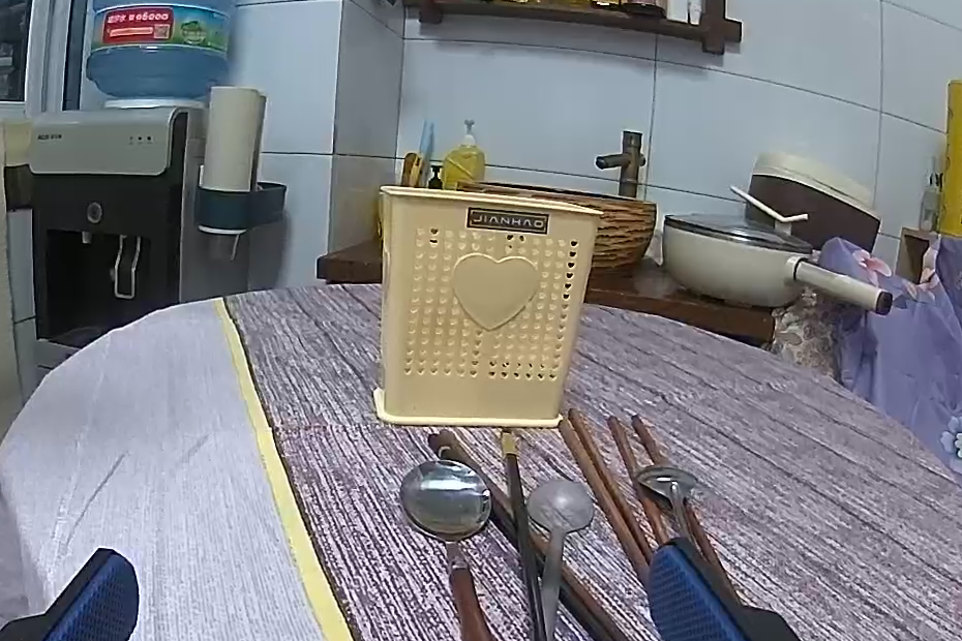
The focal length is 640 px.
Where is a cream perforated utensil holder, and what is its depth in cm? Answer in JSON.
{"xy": [483, 276], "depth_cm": 39.4}
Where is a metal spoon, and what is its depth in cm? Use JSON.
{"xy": [443, 500], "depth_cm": 30.1}
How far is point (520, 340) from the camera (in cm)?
41.5
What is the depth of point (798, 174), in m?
1.017
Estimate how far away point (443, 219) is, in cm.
38.0
